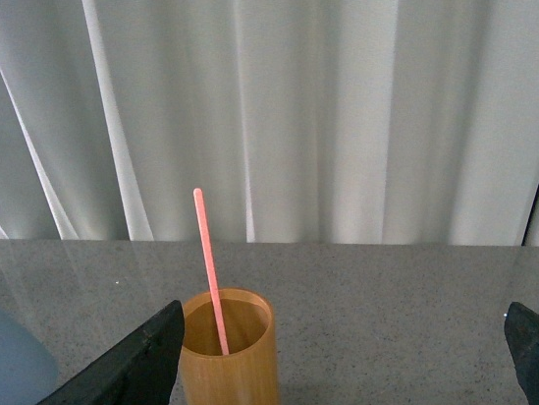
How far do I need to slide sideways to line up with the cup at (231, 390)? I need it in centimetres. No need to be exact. 6 centimetres left.
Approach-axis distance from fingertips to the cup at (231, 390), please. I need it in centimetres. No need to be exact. 11 centimetres ahead.
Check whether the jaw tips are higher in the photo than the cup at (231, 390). Yes.
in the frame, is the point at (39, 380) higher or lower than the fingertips The point at (39, 380) is lower in the frame.
